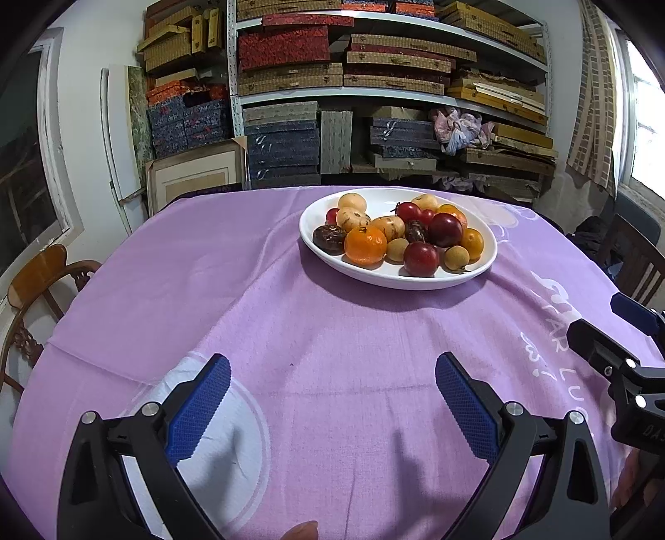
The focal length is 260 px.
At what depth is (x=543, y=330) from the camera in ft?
0.661

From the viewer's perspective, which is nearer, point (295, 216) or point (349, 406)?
point (349, 406)

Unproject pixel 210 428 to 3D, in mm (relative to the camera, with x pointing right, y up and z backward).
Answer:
(-88, -104, -147)

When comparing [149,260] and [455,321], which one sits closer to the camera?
[455,321]

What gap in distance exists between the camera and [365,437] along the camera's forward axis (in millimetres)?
148

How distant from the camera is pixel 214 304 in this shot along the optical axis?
0.252 meters

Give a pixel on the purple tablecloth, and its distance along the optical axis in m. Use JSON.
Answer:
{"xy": [333, 332], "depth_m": 0.223}

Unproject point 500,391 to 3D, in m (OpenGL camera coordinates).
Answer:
(0.133, -0.087, -0.159)

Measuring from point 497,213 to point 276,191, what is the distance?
0.486m

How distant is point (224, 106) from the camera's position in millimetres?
1060

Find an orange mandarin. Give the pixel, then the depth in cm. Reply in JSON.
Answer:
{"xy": [365, 245], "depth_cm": 26.4}

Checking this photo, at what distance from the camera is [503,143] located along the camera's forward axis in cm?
102.2

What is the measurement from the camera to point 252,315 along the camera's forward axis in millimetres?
224

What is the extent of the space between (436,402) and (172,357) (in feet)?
0.747

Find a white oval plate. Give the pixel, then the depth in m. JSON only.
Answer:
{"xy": [420, 281], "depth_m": 0.220}

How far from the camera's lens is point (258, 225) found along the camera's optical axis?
40.1 centimetres

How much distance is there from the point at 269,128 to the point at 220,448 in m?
1.395

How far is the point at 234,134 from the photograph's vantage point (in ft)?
3.718

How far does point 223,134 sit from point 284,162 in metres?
0.406

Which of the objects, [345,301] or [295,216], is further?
[295,216]
